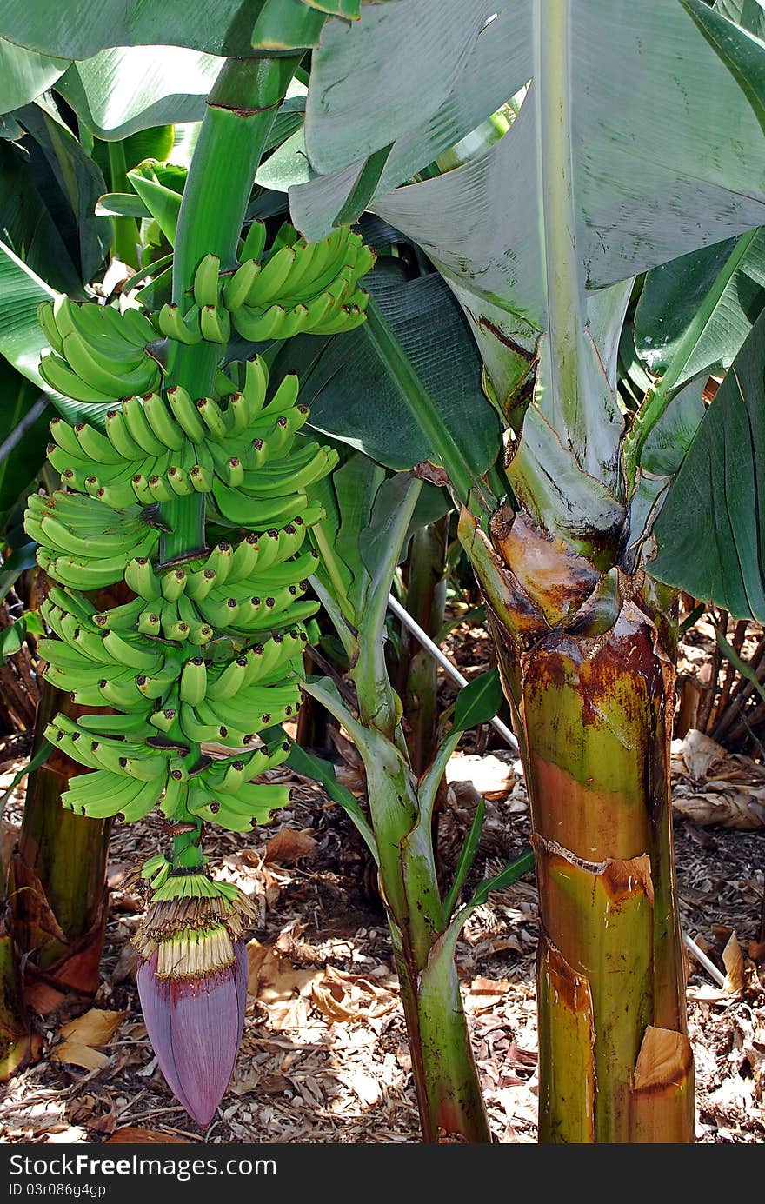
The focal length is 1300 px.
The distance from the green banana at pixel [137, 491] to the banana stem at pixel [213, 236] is 0.3 meters.
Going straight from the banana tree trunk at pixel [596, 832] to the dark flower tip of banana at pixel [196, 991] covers 0.7 meters.
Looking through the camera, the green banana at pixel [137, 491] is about 1.3 meters away.
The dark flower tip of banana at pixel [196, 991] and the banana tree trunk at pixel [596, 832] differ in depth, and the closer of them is the dark flower tip of banana.
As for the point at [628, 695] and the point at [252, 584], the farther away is the point at [628, 695].
